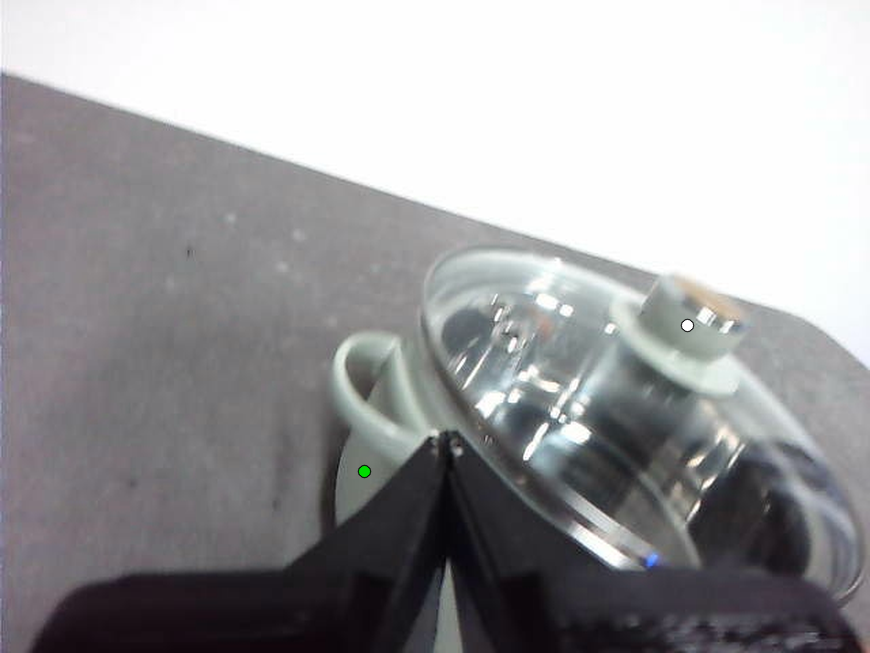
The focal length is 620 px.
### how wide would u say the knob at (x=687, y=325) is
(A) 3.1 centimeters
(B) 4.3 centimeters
B

